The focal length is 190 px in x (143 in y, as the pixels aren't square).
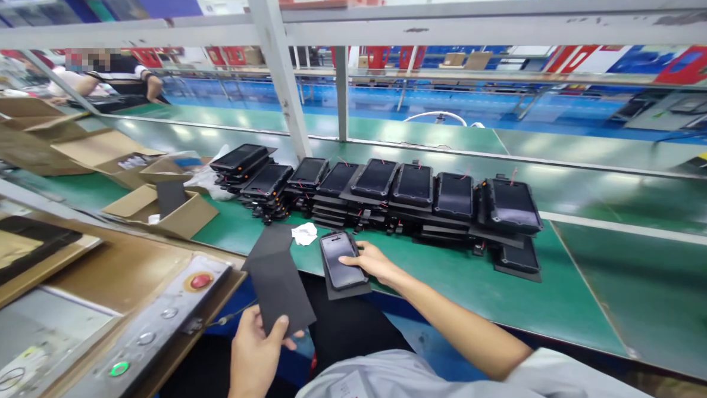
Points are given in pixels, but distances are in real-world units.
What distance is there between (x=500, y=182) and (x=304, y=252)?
21.14 inches

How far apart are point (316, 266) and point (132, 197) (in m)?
0.62

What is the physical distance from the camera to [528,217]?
387mm

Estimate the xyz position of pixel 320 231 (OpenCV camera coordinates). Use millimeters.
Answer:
(-98, 129, 550)

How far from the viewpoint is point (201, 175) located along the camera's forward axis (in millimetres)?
544

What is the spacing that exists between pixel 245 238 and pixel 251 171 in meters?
0.26

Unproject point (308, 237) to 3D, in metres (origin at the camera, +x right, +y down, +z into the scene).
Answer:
(-0.130, 0.147, 0.529)

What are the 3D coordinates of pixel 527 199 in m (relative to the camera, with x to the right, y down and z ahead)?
(0.362, 0.002, 0.420)

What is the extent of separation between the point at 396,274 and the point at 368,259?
6.5cm

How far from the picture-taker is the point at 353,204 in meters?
0.46

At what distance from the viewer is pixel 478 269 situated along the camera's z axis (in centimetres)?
49.9

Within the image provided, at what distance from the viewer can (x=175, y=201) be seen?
52.4 centimetres

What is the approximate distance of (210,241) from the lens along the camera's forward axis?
0.53 meters

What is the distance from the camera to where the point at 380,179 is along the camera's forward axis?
17.69 inches

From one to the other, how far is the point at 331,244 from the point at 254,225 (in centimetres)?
27.4

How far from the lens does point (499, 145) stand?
4.08 m

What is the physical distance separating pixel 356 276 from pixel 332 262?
6.9cm

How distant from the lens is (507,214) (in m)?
0.39
